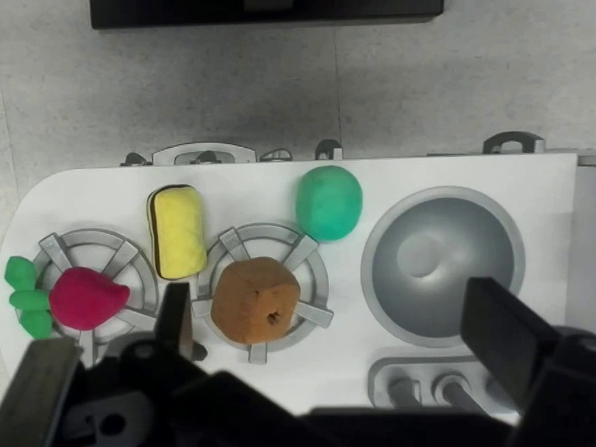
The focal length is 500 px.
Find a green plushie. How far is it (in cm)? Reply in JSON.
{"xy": [328, 202], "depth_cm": 48.2}
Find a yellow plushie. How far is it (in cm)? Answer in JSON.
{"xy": [180, 232], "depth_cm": 47.5}
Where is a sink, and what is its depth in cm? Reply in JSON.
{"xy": [451, 274], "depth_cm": 53.6}
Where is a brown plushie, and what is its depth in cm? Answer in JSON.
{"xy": [254, 300], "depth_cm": 46.0}
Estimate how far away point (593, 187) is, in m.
0.468
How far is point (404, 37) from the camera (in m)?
0.929
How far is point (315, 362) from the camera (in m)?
0.540
